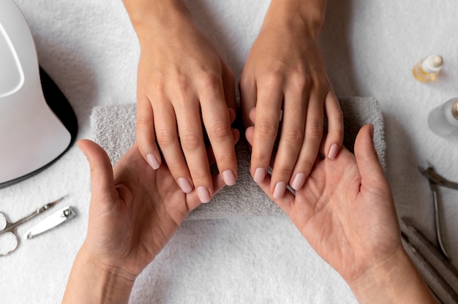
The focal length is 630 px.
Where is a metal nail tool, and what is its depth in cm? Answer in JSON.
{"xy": [51, 221], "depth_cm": 63.8}
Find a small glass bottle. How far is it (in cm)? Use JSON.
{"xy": [428, 69], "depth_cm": 64.1}
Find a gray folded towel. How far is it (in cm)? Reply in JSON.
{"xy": [244, 189], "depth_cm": 60.4}
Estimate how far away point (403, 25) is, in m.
0.679
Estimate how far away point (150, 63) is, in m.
0.601
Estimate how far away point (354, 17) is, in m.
0.680
